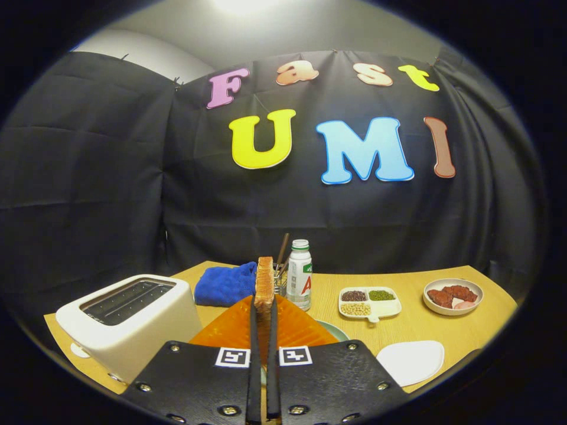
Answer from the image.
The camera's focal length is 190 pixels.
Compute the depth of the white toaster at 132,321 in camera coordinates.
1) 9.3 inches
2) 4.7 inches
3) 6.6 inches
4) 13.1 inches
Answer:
2)
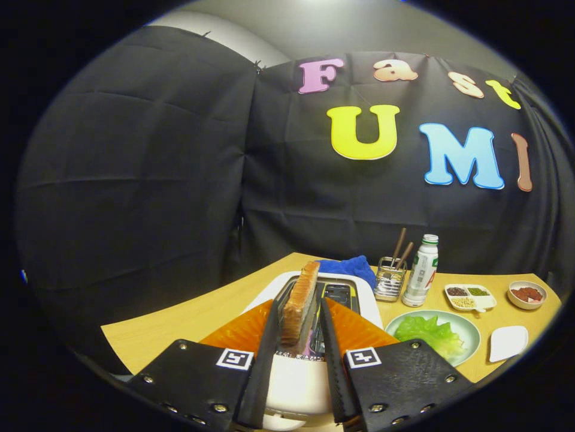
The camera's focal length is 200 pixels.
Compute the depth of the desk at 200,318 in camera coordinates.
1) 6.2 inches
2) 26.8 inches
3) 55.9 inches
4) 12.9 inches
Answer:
4)
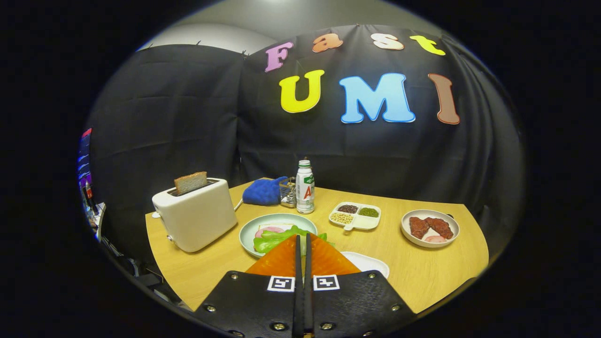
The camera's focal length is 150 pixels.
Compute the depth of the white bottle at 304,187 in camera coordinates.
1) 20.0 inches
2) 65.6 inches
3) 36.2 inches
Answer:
1)
